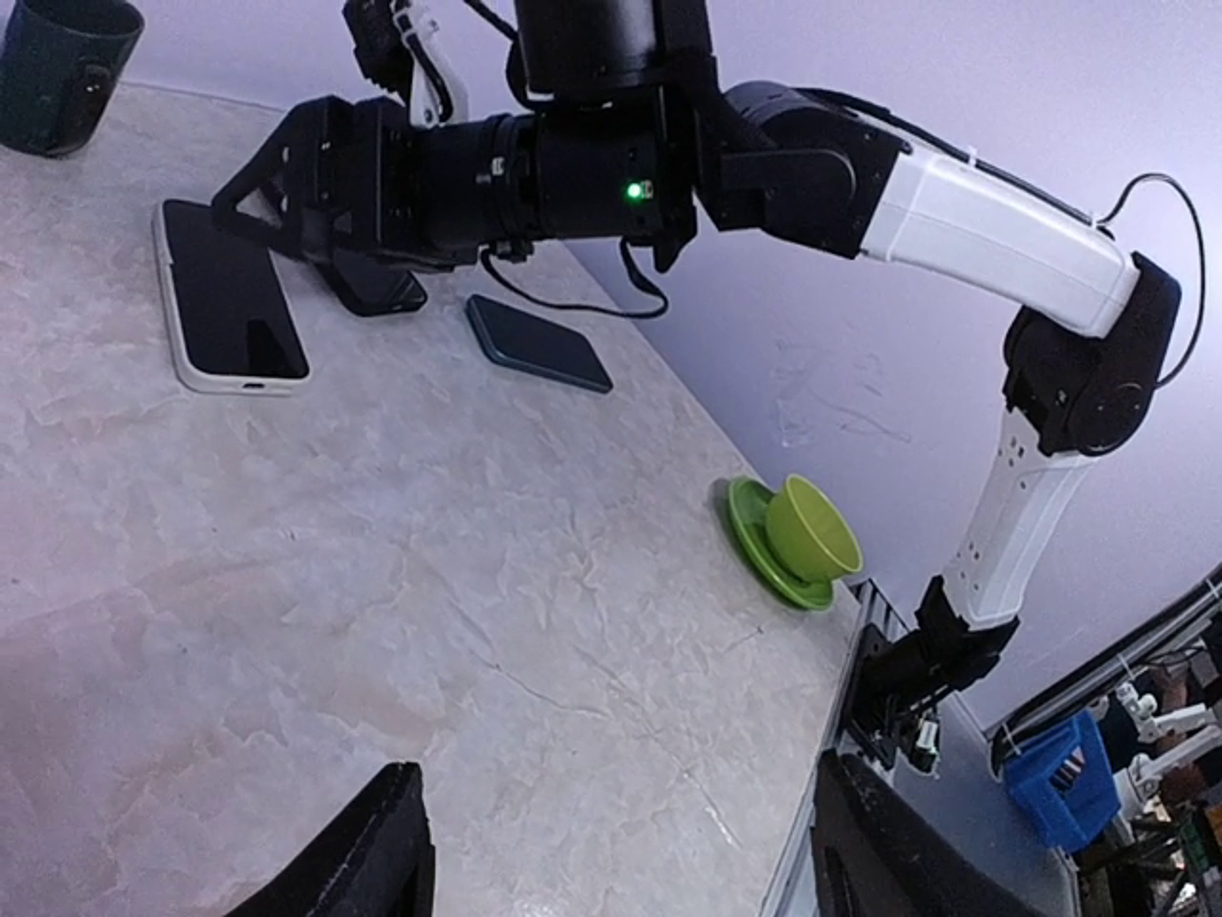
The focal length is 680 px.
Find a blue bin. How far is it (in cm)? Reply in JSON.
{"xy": [1066, 810], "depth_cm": 63.0}
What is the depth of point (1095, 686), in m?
0.66
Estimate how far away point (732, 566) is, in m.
0.55
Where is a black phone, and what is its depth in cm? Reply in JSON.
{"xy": [524, 342], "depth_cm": 52.9}
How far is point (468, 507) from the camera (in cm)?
37.1
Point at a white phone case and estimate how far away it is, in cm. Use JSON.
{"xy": [197, 381], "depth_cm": 27.8}
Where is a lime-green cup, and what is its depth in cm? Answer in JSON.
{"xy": [812, 539], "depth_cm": 56.7}
